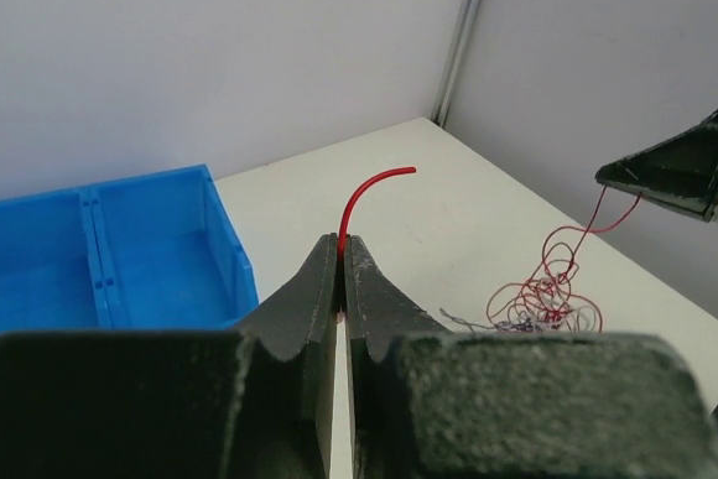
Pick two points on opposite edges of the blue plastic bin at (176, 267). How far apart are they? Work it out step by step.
Physical span ~ 14.7 cm
Edges: (102, 266), (238, 241)
Span in pixels = sqrt((238 - 102)**2 + (266 - 241)**2) = 138 px
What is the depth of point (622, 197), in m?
0.84
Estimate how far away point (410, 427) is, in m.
0.03
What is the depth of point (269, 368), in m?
0.04
